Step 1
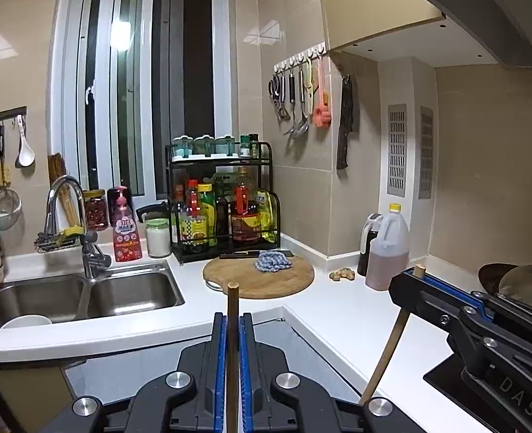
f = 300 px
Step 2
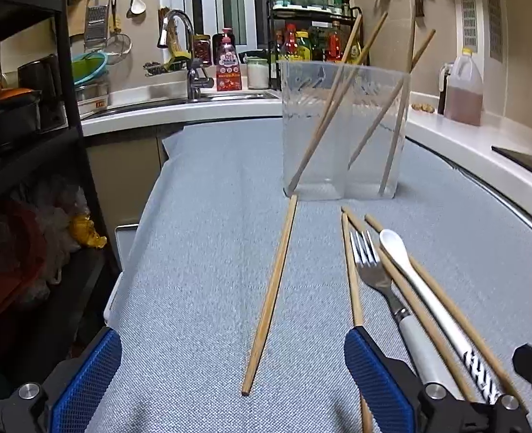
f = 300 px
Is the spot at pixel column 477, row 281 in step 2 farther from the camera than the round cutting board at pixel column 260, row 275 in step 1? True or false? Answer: False
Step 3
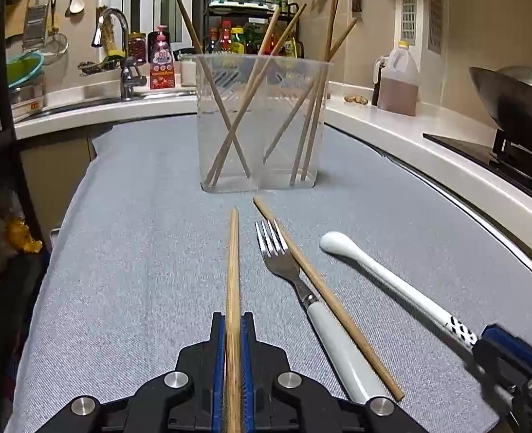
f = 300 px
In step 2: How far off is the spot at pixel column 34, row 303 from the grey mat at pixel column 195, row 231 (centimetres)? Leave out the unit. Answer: 56.3
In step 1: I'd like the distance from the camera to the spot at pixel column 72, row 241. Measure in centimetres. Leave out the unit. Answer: 84.4
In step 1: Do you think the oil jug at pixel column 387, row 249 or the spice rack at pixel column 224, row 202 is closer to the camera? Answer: oil jug
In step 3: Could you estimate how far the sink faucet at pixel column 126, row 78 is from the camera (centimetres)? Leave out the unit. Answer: 97.9
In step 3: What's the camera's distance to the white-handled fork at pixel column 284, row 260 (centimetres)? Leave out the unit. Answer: 23.0
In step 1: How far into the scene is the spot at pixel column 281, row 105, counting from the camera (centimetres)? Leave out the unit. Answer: 106.9
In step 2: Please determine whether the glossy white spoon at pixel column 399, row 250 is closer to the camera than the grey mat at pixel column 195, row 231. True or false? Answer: True
